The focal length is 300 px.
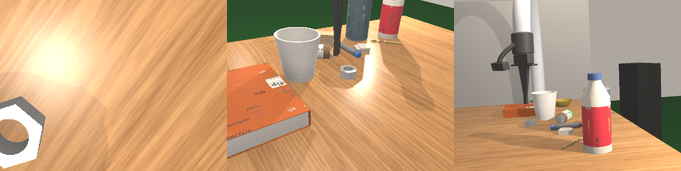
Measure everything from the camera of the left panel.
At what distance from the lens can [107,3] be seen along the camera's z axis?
0.165 m

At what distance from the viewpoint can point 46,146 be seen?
7.06 inches

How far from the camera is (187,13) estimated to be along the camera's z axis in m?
0.171

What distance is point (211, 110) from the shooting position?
18.6 cm

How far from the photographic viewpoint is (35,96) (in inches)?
6.77

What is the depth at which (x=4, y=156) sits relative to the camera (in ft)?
0.525
